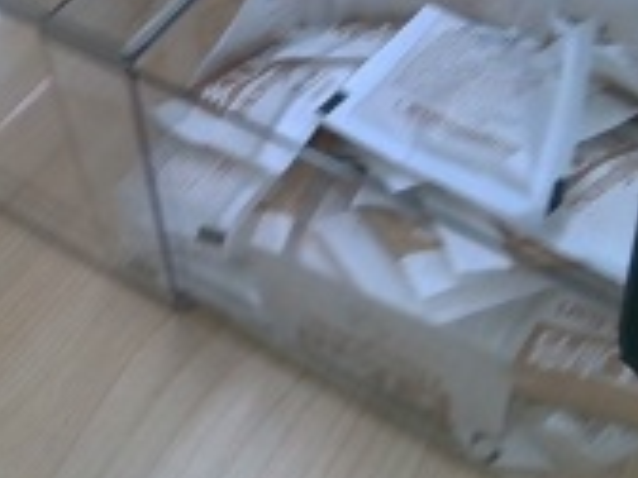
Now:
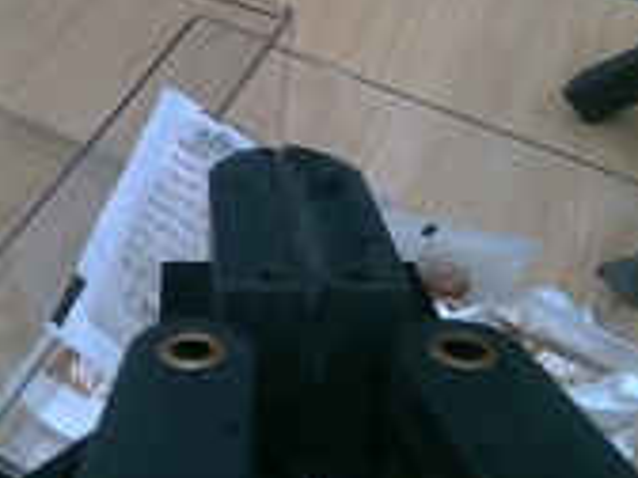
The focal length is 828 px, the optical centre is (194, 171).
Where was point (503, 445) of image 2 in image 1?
on the gripper
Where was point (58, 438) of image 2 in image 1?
[193, 148]
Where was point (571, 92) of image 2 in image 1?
out of view
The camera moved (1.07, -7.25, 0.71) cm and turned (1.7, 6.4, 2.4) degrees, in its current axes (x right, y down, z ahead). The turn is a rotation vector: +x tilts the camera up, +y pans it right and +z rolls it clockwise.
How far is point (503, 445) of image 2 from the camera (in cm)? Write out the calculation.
In image 1: it moves with the camera, so can't triangulate
Depth ≈ 6.0 cm
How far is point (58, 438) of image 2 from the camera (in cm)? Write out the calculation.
In image 1: (193, 148)
Lens distortion: small
With the camera's turn undone = (193, 148) rotated by (-1.7, -6.4, -2.4) degrees = (100, 175)
Shift in y = 175 - 438 = -263 px
Pixels from centre = 175 - 171 = 4 px
Depth = (focal length * move down - pixels from centre * move ahead) / shift = (828 * (-7.25) - 4 * 0.71) / (-263) = (-6003 - 2.84) / (-263) = -6005.84 / (-263) = 22.8 cm
